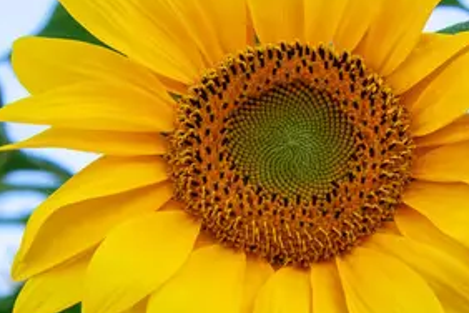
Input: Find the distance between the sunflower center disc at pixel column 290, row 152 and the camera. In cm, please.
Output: 76.9 cm
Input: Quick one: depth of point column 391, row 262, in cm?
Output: 71.8 cm
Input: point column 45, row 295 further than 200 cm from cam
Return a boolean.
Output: false
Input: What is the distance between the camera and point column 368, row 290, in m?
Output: 0.712 m
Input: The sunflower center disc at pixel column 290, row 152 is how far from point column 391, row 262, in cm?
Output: 7.5 cm
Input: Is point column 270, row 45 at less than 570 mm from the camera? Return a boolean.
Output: false
